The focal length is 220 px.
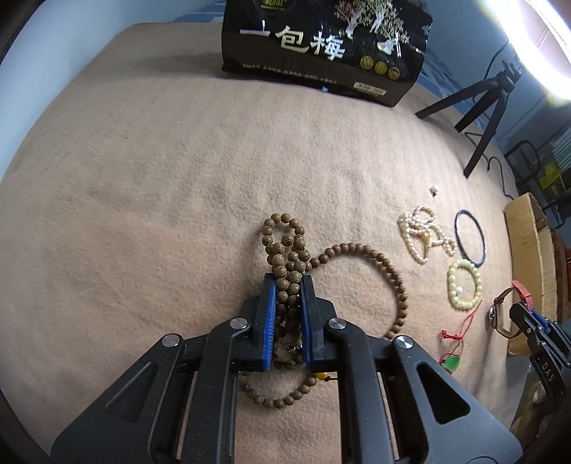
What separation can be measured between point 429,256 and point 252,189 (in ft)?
0.534

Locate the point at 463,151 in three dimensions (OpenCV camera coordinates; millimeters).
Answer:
(302, -125, 269)

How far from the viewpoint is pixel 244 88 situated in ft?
0.648

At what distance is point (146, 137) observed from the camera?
153 mm

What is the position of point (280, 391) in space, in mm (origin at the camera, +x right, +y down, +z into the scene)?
(-3, 102, 107)

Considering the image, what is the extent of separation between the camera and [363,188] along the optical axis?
0.579 feet

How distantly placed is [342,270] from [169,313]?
116 mm

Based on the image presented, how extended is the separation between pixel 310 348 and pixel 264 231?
84 millimetres

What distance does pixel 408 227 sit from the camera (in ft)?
0.561

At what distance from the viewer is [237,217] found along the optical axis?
14.5 cm

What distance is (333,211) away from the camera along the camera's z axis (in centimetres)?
16.2

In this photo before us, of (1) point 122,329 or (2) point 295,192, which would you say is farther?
(2) point 295,192

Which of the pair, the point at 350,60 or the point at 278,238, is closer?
the point at 278,238

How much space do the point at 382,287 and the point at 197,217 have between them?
0.458 feet

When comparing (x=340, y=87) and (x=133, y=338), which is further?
(x=340, y=87)

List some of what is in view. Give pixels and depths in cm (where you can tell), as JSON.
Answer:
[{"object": "tan blanket", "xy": [143, 178], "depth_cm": 13.9}, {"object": "long brown wooden bead necklace", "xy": [357, 250]}, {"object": "watch", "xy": [500, 314]}]

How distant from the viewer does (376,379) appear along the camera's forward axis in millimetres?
49

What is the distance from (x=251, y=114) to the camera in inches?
7.23
